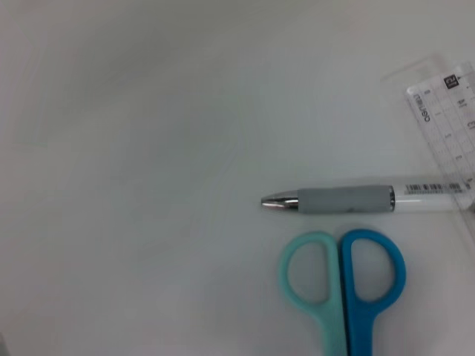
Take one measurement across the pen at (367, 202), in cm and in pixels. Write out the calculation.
Physical size ≈ 1.2 cm
Endpoints: (367, 185), (368, 212)
Size in pixels = √((368 - 367)² + (212 - 185)²) = 27 px
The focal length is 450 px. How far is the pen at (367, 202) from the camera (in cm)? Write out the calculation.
Distance from the camera = focal length · physical size / size in pixels = 450 · 1.2 / 27 = 20.0 cm
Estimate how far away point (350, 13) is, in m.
0.214
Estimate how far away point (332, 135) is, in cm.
20.4
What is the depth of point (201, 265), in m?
0.200
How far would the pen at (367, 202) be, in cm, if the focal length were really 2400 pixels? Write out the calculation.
Distance from the camera = focal length · physical size / size in pixels = 2400 · 1.2 / 27 = 106.7 cm
